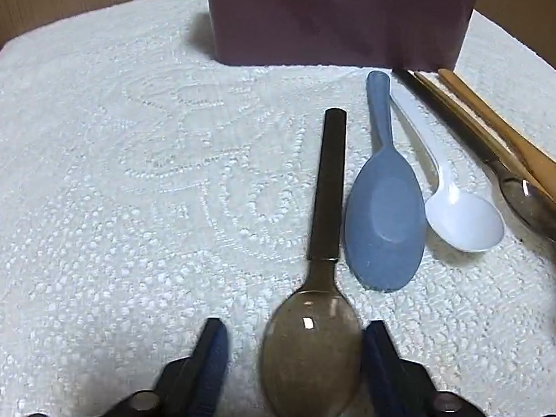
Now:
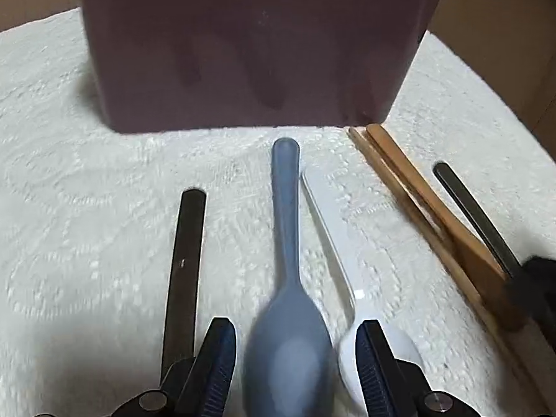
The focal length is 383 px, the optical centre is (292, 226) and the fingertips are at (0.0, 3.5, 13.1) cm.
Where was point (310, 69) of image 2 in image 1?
[388, 17]
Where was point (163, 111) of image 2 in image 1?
[266, 48]
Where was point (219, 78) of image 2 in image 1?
[314, 22]
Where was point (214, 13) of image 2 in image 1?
out of view
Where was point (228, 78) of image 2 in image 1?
[320, 22]
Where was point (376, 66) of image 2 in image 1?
[440, 20]
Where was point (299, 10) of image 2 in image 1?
out of view
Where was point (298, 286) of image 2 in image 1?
[393, 149]
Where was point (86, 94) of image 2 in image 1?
[196, 43]
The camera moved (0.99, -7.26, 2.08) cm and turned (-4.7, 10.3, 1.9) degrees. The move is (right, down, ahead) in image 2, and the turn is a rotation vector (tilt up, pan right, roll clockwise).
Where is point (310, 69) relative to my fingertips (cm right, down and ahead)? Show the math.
In image 1: (388, 17)
Lens distortion: too large to triangulate
Estimated depth ≈ 18.9 cm
Right of the camera ≈ 0.9 cm
Down from the camera ≈ -8.3 cm
Offset = (right, down, depth) − fingertips = (0.9, -8.3, 18.9) − (0.0, 3.5, 13.1) = (0.9, -11.8, 5.8) cm
Between the fingers? no
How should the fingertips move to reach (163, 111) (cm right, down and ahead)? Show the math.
In image 1: (266, 48)
Lens distortion: too large to triangulate
Estimated depth ≈ 19.2 cm
Right of the camera ≈ -7.0 cm
Down from the camera ≈ -6.2 cm
Offset = (right, down, depth) − fingertips = (-7.0, -6.2, 19.2) − (0.0, 3.5, 13.1) = (-7.0, -9.7, 6.1) cm
Between the fingers? no
